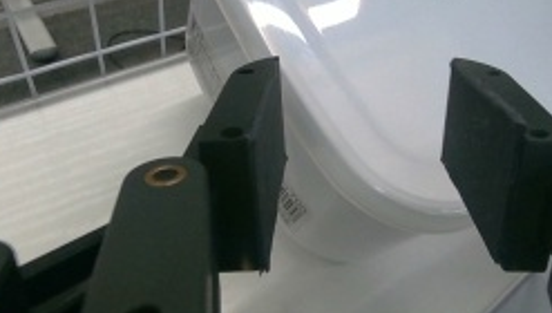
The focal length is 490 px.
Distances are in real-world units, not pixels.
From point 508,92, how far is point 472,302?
0.301 meters

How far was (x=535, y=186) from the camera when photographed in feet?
0.255

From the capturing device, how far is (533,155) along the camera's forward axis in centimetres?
7.6

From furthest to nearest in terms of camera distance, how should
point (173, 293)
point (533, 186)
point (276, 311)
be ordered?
point (276, 311), point (533, 186), point (173, 293)

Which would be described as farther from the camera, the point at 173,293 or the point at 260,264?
the point at 260,264

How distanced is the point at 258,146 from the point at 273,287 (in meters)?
0.274

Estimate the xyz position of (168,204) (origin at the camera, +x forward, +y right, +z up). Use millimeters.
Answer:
(72, -15, -7)

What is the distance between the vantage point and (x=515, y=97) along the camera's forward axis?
0.286ft

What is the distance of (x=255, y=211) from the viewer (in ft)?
0.282

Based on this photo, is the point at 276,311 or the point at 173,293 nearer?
the point at 173,293

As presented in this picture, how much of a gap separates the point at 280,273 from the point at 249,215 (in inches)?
10.79

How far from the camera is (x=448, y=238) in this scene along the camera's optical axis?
0.379m

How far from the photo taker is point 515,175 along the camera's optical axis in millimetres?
78

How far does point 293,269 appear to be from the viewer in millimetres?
354

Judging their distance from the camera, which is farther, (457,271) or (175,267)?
(457,271)

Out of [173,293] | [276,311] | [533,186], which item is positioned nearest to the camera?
[173,293]

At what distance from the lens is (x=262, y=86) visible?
0.328 feet

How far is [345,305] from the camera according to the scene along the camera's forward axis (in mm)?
341

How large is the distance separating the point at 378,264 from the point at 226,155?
11.87 inches

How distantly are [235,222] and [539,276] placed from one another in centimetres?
37.8

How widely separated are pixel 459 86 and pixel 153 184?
2.56 inches

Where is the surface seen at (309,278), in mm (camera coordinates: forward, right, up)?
(351, 25, -85)

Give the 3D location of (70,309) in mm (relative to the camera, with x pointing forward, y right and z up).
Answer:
(74, -29, -21)
